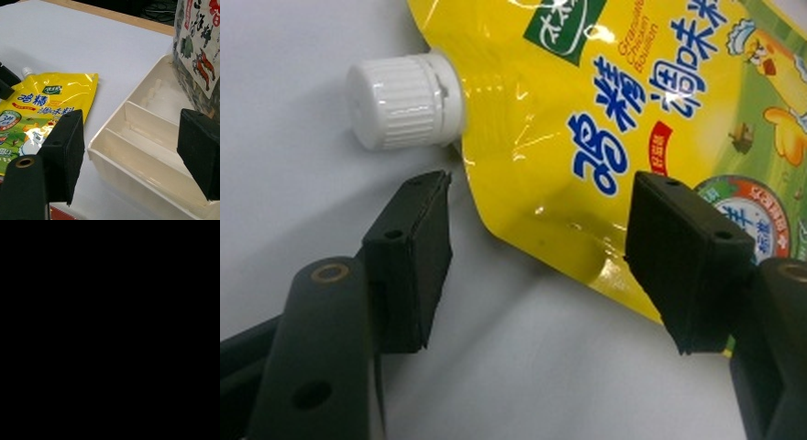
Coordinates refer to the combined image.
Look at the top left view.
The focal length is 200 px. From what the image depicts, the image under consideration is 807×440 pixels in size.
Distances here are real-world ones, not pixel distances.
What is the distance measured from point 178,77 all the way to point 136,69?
0.115 m

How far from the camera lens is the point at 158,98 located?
1.078 ft

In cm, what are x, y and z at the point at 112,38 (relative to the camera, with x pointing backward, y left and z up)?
(-45.3, -0.6, 16.4)

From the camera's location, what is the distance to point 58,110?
314 mm

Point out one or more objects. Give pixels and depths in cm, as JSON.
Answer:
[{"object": "pouch", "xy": [34, 120], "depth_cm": 29.6}]

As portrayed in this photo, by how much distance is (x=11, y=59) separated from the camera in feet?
1.395

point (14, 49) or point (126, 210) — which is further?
point (14, 49)

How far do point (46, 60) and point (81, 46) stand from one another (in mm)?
83

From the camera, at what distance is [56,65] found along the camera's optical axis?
15.90 inches

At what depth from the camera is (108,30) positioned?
47.5 cm

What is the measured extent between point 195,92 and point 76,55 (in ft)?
0.883

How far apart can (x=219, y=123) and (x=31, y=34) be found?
17.97 inches

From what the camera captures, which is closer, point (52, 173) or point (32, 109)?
point (52, 173)

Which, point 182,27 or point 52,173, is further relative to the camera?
point 182,27

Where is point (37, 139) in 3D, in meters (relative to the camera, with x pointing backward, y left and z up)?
(-0.271, 0.098, -0.040)

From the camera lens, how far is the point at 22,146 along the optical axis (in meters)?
0.264

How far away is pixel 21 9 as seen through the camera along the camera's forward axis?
574 millimetres

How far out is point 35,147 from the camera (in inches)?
10.40
